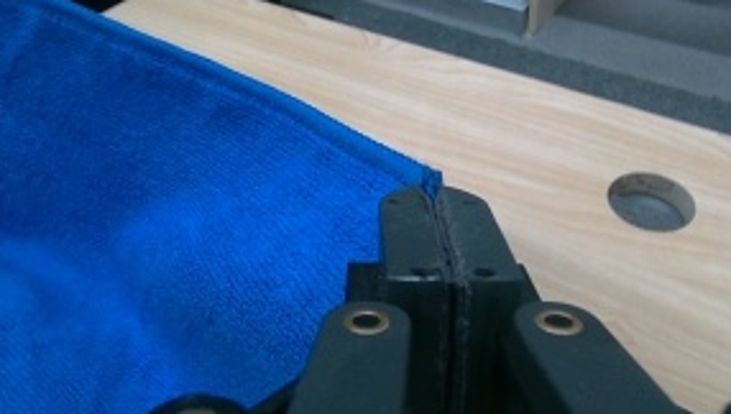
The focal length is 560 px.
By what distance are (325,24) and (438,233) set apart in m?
0.46

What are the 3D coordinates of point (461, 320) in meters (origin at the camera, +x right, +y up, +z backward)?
(0.013, -0.016, -0.077)

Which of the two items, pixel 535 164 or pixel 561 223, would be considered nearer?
pixel 561 223

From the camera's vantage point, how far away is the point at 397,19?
5.524ft

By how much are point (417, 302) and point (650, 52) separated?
1.59 m

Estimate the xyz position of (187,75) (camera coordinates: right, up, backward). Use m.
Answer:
(-0.056, 0.042, -0.177)

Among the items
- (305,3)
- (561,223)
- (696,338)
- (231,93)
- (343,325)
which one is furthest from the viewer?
(305,3)

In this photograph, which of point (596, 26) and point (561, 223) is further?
point (596, 26)

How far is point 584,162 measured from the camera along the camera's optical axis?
0.36 metres

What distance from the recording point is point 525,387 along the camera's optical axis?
0.208 feet

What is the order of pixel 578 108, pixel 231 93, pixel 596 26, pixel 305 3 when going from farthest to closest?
pixel 305 3, pixel 596 26, pixel 578 108, pixel 231 93

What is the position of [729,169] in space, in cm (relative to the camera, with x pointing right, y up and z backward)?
(22.9, 2.3, -34.1)

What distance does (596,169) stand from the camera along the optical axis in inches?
13.90

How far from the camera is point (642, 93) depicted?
1311 millimetres

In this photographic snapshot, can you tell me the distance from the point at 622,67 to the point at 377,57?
3.759 ft

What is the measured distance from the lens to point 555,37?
152.2cm

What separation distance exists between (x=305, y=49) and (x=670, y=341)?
1.193 feet

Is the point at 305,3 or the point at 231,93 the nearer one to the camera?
the point at 231,93

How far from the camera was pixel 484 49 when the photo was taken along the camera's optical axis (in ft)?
4.97

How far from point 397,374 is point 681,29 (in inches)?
68.27

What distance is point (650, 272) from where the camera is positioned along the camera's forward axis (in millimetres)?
296

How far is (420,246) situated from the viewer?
3.36 inches

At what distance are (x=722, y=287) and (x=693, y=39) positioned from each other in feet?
4.70
